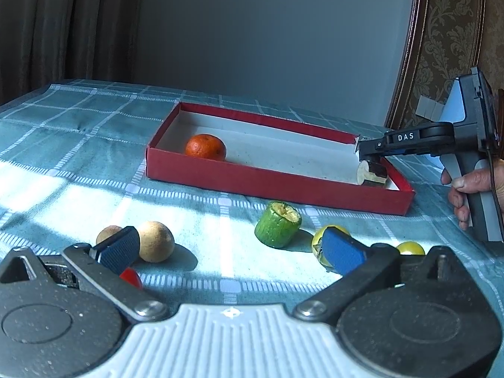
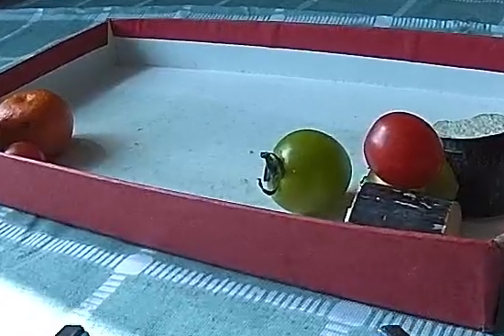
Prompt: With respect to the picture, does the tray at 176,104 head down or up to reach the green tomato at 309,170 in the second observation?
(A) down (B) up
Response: A

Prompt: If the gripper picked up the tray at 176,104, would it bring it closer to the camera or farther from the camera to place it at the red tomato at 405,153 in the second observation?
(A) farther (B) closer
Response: B

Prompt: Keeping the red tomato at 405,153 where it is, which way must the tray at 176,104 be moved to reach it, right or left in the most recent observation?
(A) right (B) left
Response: A

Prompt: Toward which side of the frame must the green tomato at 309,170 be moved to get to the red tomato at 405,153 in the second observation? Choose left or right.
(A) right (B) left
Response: A

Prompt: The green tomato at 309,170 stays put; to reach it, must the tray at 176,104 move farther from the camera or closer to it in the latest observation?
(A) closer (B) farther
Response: A

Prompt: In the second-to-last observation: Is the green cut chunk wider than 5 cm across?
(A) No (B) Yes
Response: A

